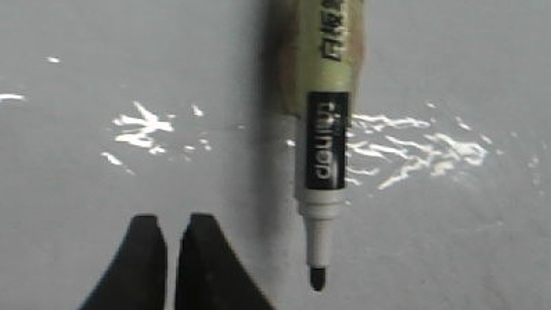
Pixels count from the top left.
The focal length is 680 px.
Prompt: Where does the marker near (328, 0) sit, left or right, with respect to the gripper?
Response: right

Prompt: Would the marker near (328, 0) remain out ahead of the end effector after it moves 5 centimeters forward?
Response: yes

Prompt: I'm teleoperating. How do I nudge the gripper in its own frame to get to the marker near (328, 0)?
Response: 4.6 centimeters to the right, 2.1 centimeters up and 9.4 centimeters forward

